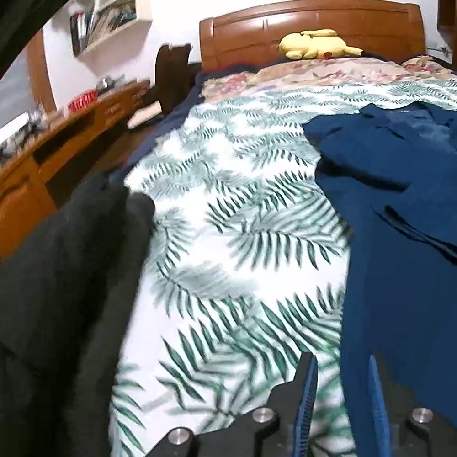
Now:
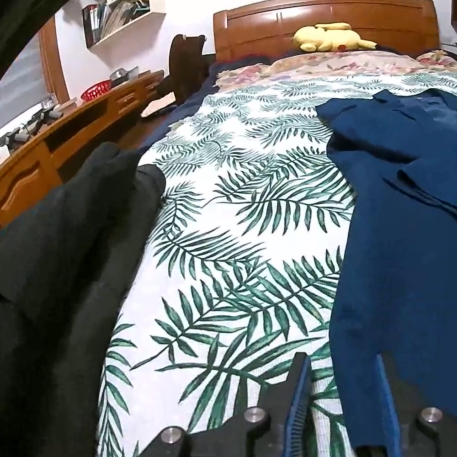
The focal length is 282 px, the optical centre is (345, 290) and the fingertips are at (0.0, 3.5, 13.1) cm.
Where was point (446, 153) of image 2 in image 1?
[432, 178]
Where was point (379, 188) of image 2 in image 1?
[368, 221]
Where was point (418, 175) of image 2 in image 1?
[405, 210]
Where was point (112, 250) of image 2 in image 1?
[109, 290]
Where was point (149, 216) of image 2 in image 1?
[142, 247]
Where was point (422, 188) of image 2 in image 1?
[408, 222]
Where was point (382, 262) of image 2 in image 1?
[373, 301]
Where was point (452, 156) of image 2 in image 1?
[438, 182]
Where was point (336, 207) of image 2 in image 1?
[326, 240]
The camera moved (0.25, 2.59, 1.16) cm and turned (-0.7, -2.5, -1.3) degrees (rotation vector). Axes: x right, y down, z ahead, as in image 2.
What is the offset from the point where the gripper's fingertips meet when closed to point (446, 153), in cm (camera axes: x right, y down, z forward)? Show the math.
In image 1: (432, 178)
Lens distortion: too large to triangulate
Depth ~ 26.6 cm
Right of the camera ~ 10.9 cm
Down from the camera ~ -14.9 cm
Offset = (right, down, depth) - fingertips = (10.9, -14.9, 26.6) - (0.0, 3.5, 13.1) = (10.9, -18.4, 13.5) cm
Would closing now pinch that exact spot? no
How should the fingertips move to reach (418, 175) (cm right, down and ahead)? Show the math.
In image 1: (405, 210)
Lens distortion: too large to triangulate
Depth ~ 22.5 cm
Right of the camera ~ 6.4 cm
Down from the camera ~ -10.0 cm
Offset = (right, down, depth) - fingertips = (6.4, -10.0, 22.5) - (0.0, 3.5, 13.1) = (6.4, -13.5, 9.4) cm
Would closing now pinch that exact spot? no
